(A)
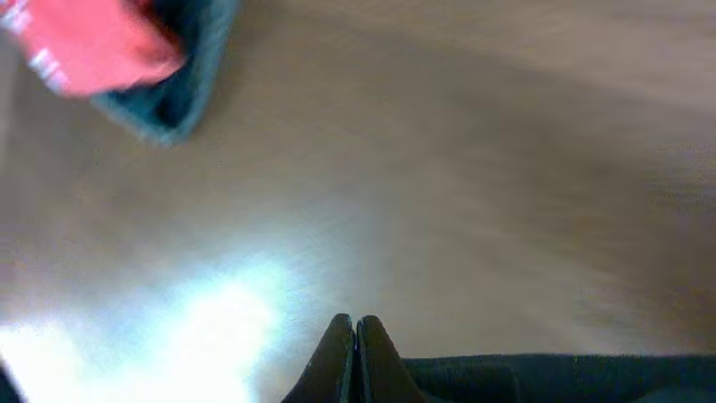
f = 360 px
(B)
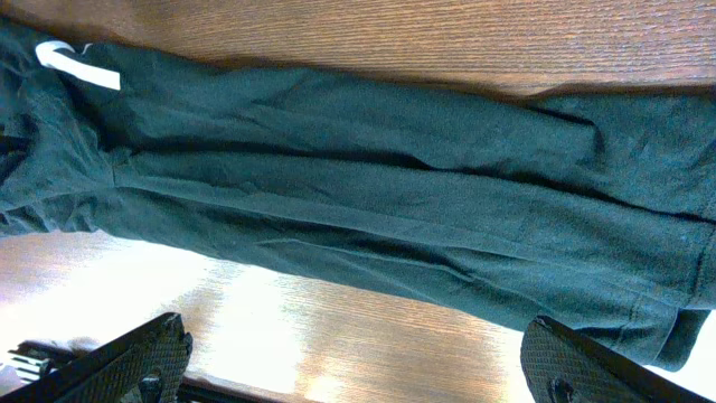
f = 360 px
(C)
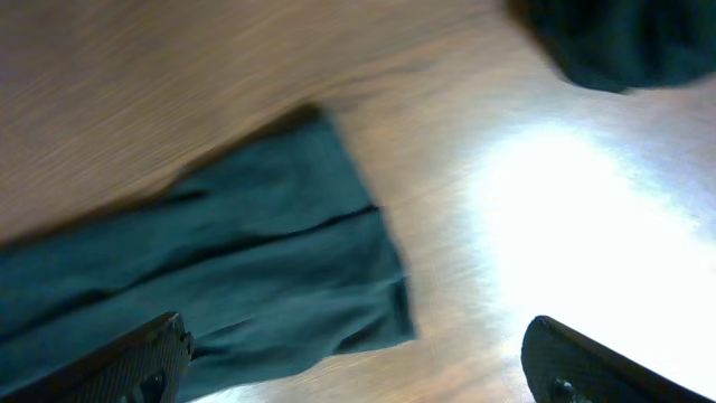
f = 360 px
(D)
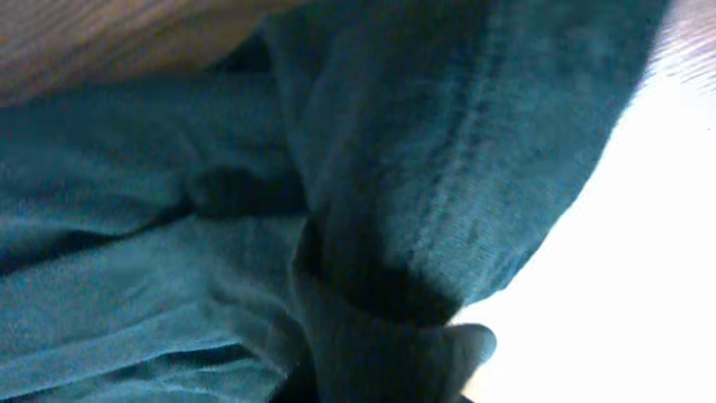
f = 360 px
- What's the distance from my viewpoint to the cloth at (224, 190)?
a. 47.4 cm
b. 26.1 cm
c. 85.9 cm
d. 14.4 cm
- d
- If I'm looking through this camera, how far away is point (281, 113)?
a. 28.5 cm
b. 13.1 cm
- b
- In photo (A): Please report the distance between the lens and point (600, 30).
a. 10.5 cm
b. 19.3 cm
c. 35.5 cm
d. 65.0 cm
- b
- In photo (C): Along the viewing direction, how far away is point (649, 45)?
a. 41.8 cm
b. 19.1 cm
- b
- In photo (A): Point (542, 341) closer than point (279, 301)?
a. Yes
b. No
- a
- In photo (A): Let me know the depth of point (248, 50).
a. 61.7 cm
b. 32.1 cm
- b
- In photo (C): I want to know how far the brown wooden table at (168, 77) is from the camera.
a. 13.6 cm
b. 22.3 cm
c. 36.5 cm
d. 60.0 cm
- b
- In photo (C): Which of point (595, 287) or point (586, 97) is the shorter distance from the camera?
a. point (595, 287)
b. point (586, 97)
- b
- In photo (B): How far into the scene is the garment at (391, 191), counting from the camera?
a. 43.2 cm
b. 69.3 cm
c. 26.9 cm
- c
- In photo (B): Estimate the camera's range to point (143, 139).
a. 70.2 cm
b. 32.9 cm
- b
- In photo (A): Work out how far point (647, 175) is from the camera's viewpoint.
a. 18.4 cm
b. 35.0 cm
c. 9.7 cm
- a
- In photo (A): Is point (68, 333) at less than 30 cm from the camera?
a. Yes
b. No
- b
